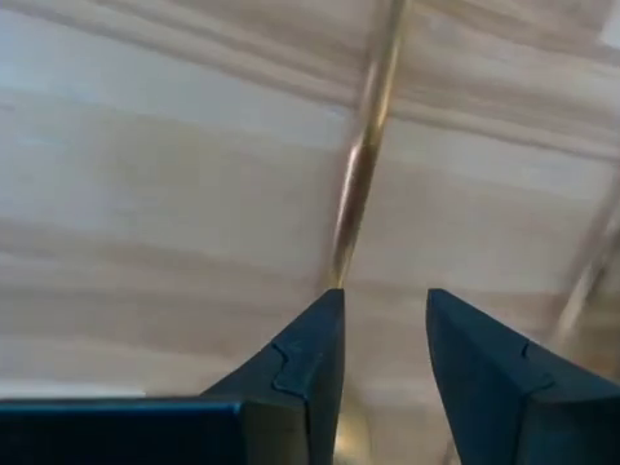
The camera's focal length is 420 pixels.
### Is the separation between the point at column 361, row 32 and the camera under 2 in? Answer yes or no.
No.

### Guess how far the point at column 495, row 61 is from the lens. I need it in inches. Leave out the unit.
4.6

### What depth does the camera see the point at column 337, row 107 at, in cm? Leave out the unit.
11.8

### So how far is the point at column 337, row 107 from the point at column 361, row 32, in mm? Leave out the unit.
20

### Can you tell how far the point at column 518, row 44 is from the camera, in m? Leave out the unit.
0.115

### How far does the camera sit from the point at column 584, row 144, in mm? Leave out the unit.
129

